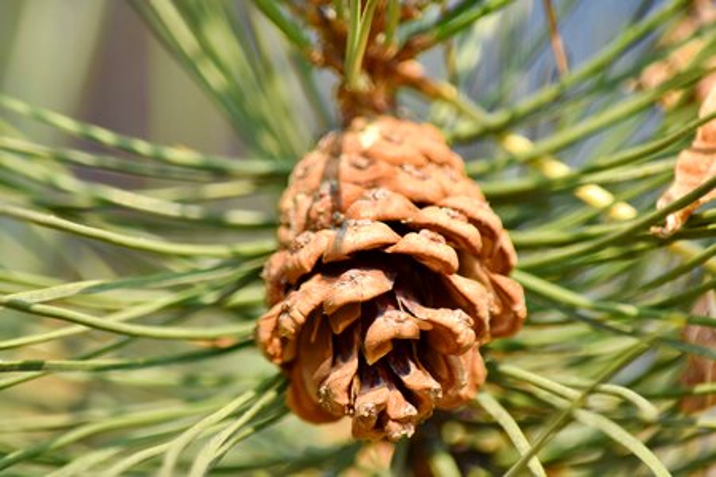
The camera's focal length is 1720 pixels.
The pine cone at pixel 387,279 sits 29.1 centimeters from the camera.
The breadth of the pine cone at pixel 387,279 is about 4.4 centimeters.
